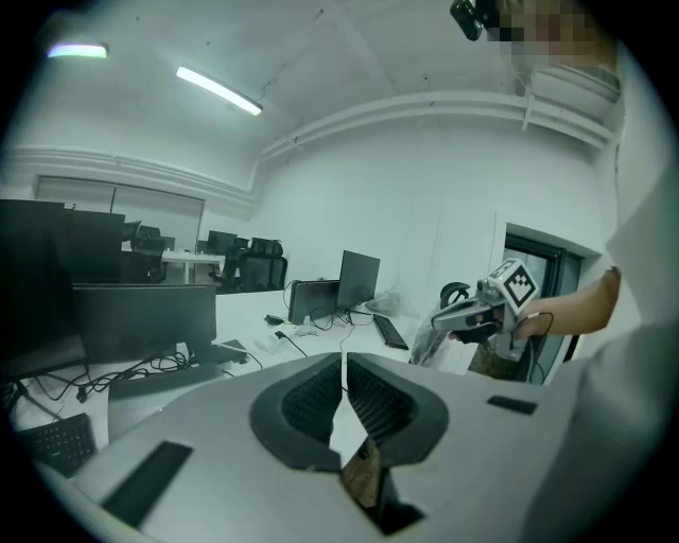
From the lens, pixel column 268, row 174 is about 117.6 in away.
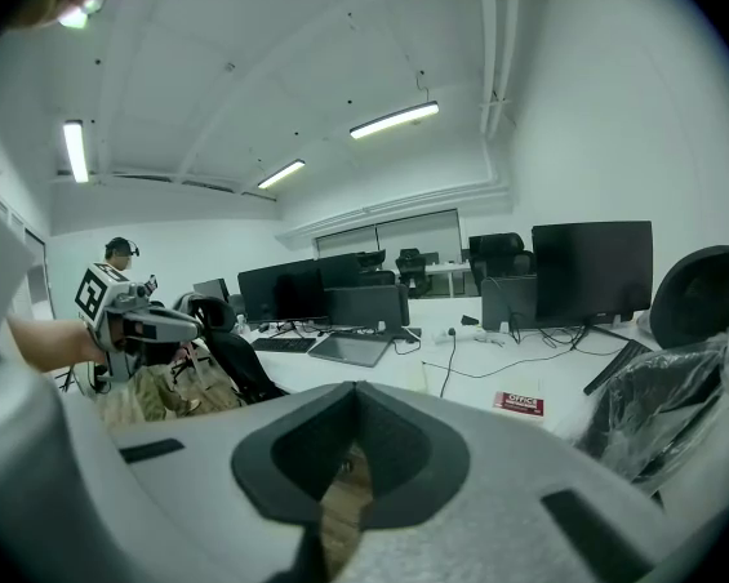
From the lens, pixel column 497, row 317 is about 31.9 in away.
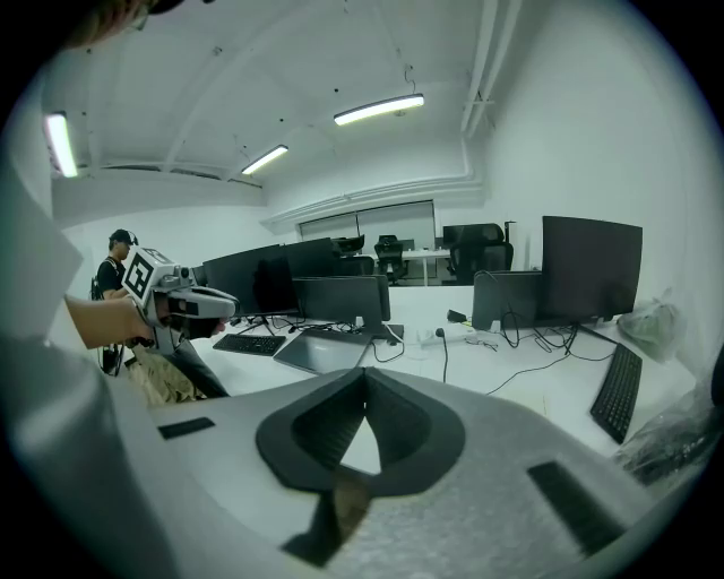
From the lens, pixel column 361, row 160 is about 122.7 in away.
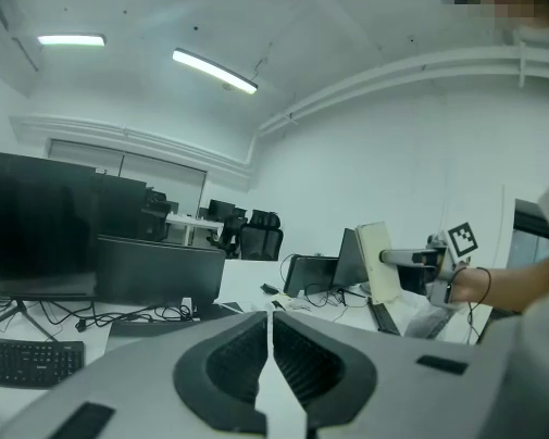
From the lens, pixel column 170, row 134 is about 101.4 in away.
